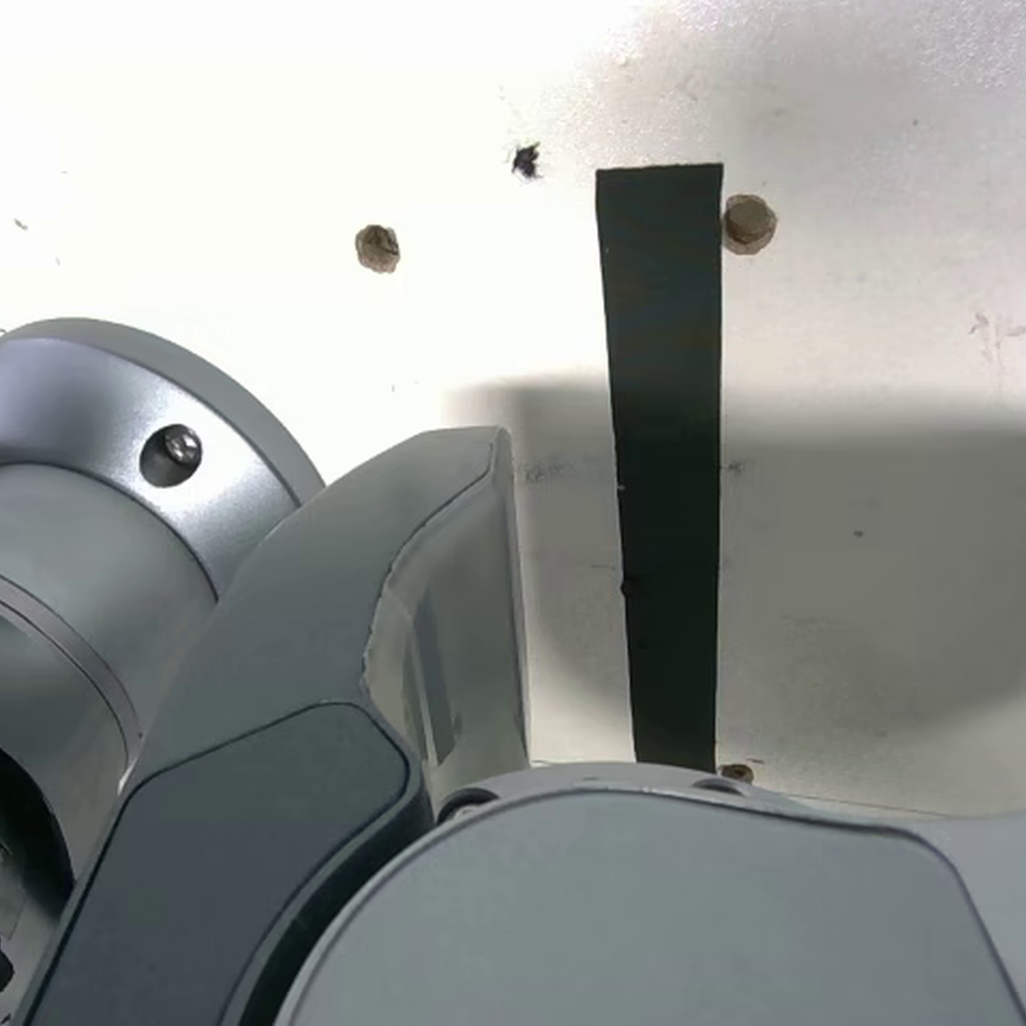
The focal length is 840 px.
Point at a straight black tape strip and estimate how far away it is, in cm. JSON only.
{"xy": [656, 213], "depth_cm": 13.6}
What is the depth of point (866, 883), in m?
0.05
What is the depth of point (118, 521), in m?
0.17
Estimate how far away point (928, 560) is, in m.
0.16
